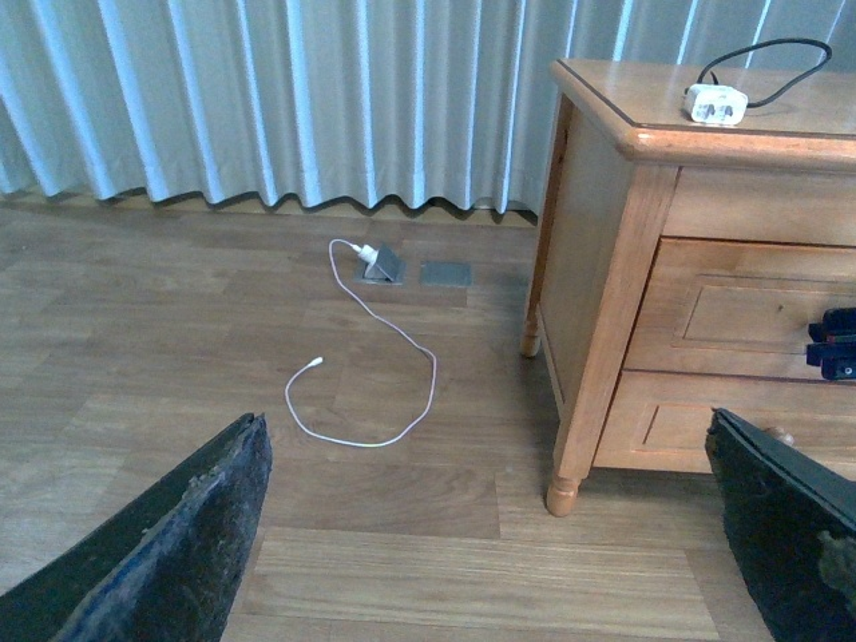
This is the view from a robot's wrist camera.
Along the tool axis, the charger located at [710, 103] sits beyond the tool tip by 36.8 centimeters.
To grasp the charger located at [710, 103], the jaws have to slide right.
